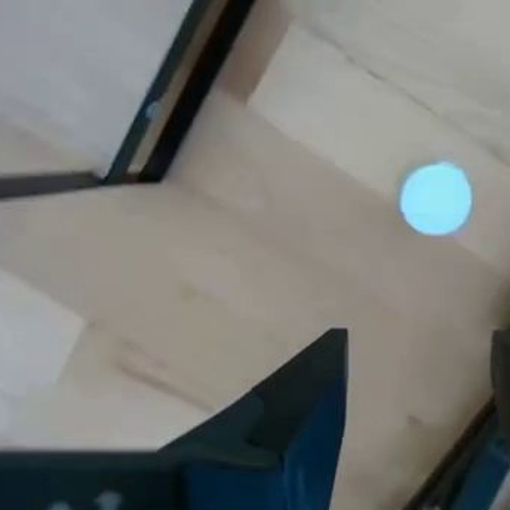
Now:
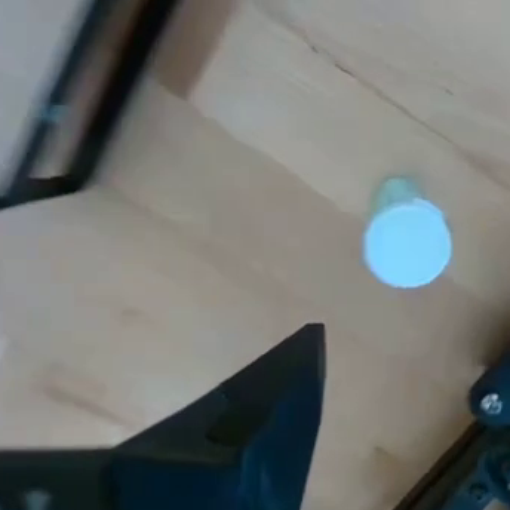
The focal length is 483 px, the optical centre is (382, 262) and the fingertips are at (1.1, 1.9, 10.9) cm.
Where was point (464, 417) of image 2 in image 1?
[487, 387]
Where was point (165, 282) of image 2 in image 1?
[227, 263]
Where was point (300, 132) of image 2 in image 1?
[339, 129]
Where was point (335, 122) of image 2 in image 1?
[368, 119]
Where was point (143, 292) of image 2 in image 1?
[208, 273]
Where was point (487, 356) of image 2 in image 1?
[505, 325]
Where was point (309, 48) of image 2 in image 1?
[345, 58]
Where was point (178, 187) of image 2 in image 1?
[240, 179]
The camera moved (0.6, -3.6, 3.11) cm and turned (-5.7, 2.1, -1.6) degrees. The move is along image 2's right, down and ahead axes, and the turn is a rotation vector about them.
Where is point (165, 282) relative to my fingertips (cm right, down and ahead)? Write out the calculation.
Same point in image 1: (227, 263)
Lens distortion: small
Corrected for the turn = (227, 263) rotated by (5.7, -2.1, 1.6) degrees = (207, 210)
Disparity in y = 210 - 282 = -72 px
Pixels from centre = 210 - 262 = -52 px
Depth = (focal length × move down - pixels from centre × move ahead) / disparity = (483 × (-3.6) - (-52) × 3.11) / (-72) = (-1738.8 - (-161.72)) / (-72) = -1577.08 / (-72) = 21.9 cm
Right of the camera = (x - centre x) × depth / focal length = (165 - 382) × 21.9 / 483 = -9.8 cm
Down from the camera = (y - centre y) × depth / focal length = (282 - 262) × 21.9 / 483 = 0.9 cm
Offset = (right, down, depth) - fingertips = (-9.8, 0.9, 21.9) - (1.1, 1.9, 10.9) = (-10.9, -1.0, 11.0) cm
Would the fingertips close on that exact spot? no
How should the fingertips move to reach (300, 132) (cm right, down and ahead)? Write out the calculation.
Same point in image 1: (339, 129)
Lens distortion: small
Corrected for the turn = (339, 129) rotated by (5.7, -2.1, 1.6) degrees = (324, 74)
Disparity in y = 74 - 132 = -58 px
Pixels from centre = 74 - 262 = -188 px
Depth = (focal length × move down - pixels from centre × move ahead) / disparity = (483 × (-3.6) - (-188) × 3.11) / (-58) = (-1738.8 - (-584.68)) / (-58) = -1154.12 / (-58) = 19.9 cm
Right of the camera = (x - centre x) × depth / focal length = (300 - 382) × 19.9 / 483 = -3.4 cm
Down from the camera = (y - centre y) × depth / focal length = (132 - 262) × 19.9 / 483 = -5.4 cm
Offset = (right, down, depth) - fingertips = (-3.4, -5.4, 19.9) - (1.1, 1.9, 10.9) = (-4.5, -7.3, 9.0) cm
Would the fingertips close on that exact spot? no
